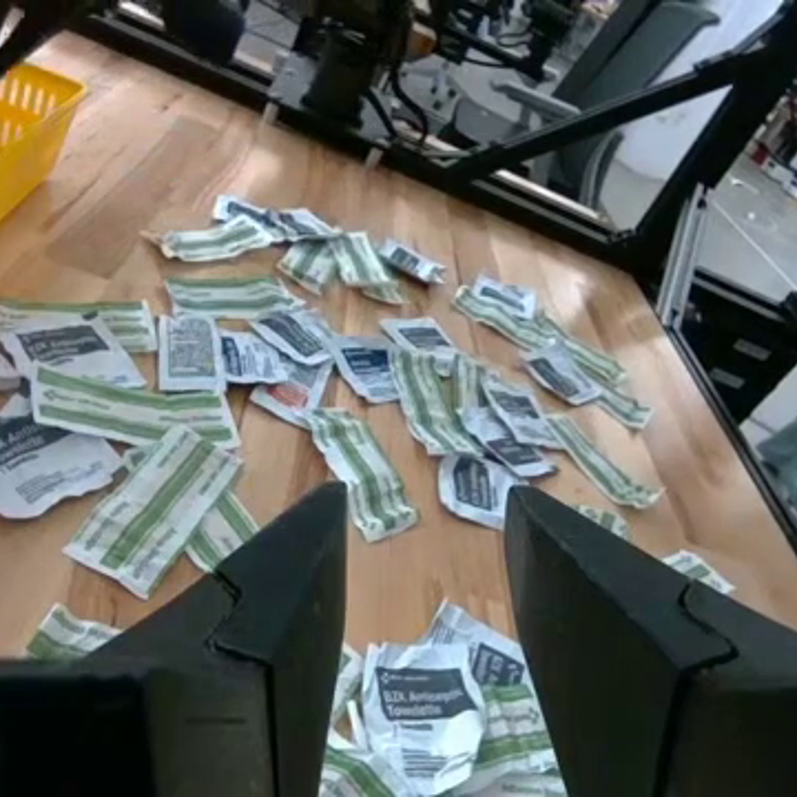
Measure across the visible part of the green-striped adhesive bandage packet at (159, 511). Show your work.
Real size ≈ 3.4 cm
Opposite edges: (123, 484), (190, 535)
Apparent size = √((190 − 123)² + (535 − 484)²) = 84 px
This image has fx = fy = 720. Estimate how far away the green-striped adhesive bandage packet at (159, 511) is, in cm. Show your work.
Distance from the camera = focal length × real size ÷ apparent size = 720 × 3.4 ÷ 84 = 29.1 cm
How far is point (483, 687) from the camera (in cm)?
28.2
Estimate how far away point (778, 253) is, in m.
4.177
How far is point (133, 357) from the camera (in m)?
0.350
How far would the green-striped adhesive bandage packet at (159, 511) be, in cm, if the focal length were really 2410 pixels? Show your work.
Distance from the camera = focal length × real size ÷ apparent size = 2410 × 3.4 ÷ 84 = 97.5 cm
